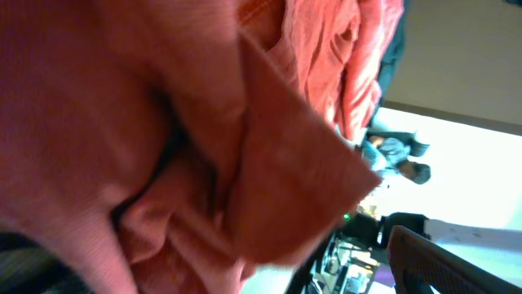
The alignment correction needed for the cloth at pixel (133,76) in the gripper frame is 1.2 in left and 2.4 in up.
